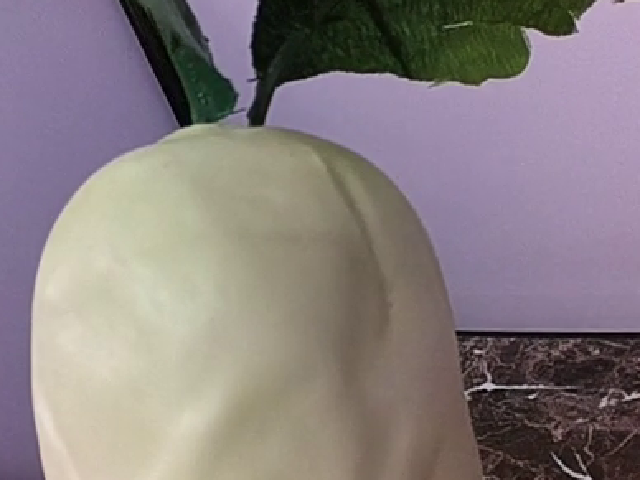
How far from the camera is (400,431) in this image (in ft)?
0.212

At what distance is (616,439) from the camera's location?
17.10 inches

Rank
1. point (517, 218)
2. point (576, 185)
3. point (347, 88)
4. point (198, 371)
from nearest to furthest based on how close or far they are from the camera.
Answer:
point (198, 371) < point (576, 185) < point (517, 218) < point (347, 88)

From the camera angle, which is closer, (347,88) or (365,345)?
(365,345)

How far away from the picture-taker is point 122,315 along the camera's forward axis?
0.062 metres

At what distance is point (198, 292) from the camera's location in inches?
2.38

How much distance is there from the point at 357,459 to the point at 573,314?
0.620 meters

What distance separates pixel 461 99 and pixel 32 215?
0.518m

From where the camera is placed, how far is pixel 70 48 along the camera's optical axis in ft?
2.245

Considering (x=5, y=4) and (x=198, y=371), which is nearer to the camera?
(x=198, y=371)

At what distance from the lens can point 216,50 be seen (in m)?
0.725

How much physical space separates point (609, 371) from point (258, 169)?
553 millimetres

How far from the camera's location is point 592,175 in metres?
0.518

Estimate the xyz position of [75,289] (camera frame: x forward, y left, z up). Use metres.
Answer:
(0.065, 0.030, -0.006)

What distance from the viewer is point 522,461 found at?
1.526 ft

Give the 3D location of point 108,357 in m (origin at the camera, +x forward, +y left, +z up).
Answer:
(0.061, 0.024, -0.013)

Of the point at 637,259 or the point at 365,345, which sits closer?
the point at 365,345

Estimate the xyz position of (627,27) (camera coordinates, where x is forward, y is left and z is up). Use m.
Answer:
(0.428, -0.273, 0.190)

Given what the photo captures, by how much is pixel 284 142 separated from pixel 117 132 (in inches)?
28.58

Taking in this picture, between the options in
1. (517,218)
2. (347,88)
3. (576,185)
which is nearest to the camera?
(576,185)

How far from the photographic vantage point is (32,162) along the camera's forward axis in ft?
2.095
